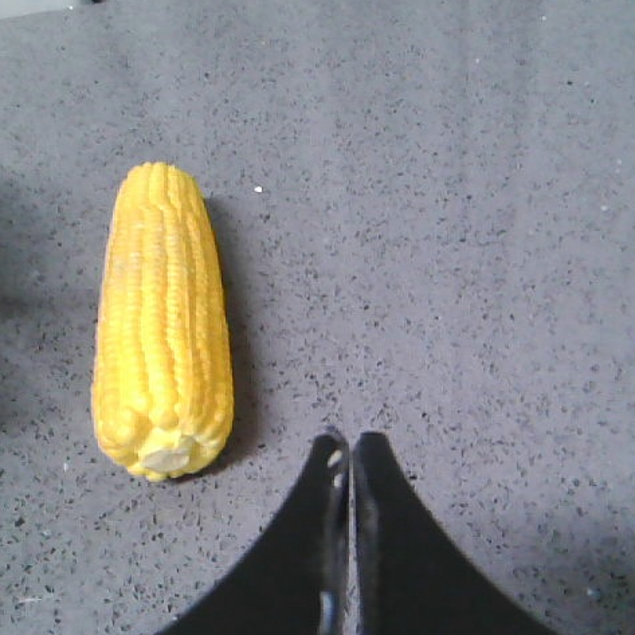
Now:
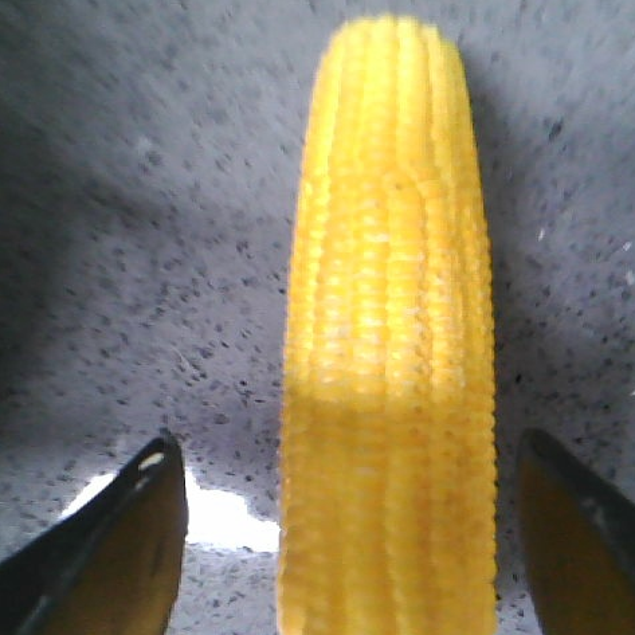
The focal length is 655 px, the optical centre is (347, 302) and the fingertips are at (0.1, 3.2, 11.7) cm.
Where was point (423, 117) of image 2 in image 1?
[163, 186]
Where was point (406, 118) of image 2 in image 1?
[153, 187]
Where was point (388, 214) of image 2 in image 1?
[144, 217]
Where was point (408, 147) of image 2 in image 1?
[154, 195]
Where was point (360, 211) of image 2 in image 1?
[130, 220]
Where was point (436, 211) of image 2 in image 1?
[169, 214]
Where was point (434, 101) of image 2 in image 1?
[169, 182]
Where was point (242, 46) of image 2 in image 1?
[93, 222]
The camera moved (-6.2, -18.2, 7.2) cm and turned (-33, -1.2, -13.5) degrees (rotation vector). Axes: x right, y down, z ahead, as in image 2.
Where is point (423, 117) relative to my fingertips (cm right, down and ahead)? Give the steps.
Same point in image 1: (163, 186)
Lens distortion: small
Without the rotation = (163, 186) rotated by (33, 1.2, 13.5) degrees = (213, -366)
Shift in y = -366 − 117 = -483 px
Pixels from centre = -366 − 302 = -668 px
Depth = (focal length × move down − pixels from centre × move ahead) / shift = (655 × (-18.2) − (-668) × 7.2) / (-483) = (-11921 − (-4809.6)) / (-483) = -7111.4 / (-483) = 14.7 cm
Right of the camera = (x − centre x) × depth / focal length = (423 − 347) × 14.7 / 655 = 1.7 cm
Down from the camera = (y − centre y) × depth / focal length = (117 − 302) × 14.7 / 655 = -4.2 cm
From the fingertips = (right, down, depth) − fingertips = (1.7, -4.2, 14.7) − (0.1, 3.2, 11.7) = (1.6, -7.4, 3.0) cm
Is that point where the fingertips would close? no
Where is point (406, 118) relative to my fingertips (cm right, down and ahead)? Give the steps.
Same point in image 1: (153, 187)
Lens distortion: small
Without the rotation = (153, 187) rotated by (33, 1.2, 13.5) degrees = (199, -368)
Shift in y = -368 − 118 = -486 px
Pixels from centre = -368 − 302 = -670 px
Depth = (focal length × move down − pixels from centre × move ahead) / shift = (655 × (-18.2) − (-670) × 7.2) / (-486) = (-11921 − (-4824)) / (-486) = -7097 / (-486) = 14.6 cm
Right of the camera = (x − centre x) × depth / focal length = (406 − 347) × 14.6 / 655 = 1.3 cm
Down from the camera = (y − centre y) × depth / focal length = (118 − 302) × 14.6 / 655 = -4.1 cm
From the fingertips = (right, down, depth) − fingertips = (1.3, -4.1, 14.6) − (0.1, 3.2, 11.7) = (1.2, -7.3, 2.9) cm
Is that point where the fingertips would close? no
